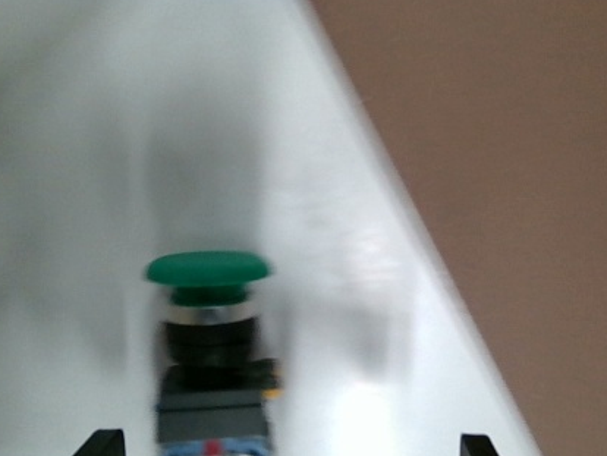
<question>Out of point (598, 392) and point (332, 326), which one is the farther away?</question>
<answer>point (598, 392)</answer>
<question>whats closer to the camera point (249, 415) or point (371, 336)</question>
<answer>point (249, 415)</answer>
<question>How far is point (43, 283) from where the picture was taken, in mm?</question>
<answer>210 mm</answer>
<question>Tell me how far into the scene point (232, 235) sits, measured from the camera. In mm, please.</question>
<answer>215 mm</answer>
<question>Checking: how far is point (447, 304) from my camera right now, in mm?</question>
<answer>225 mm</answer>
